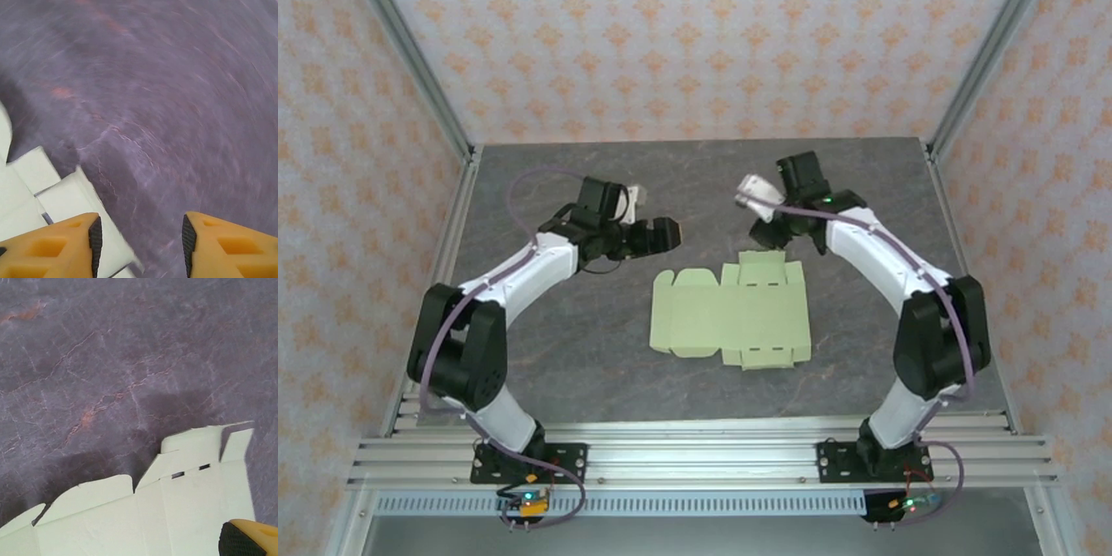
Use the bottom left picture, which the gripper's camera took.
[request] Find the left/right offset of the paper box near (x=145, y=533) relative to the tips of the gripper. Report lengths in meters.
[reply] For the paper box near (x=145, y=533): 0.041 m right.
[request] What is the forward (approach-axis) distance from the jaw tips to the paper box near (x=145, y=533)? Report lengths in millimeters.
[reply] About 128 mm.
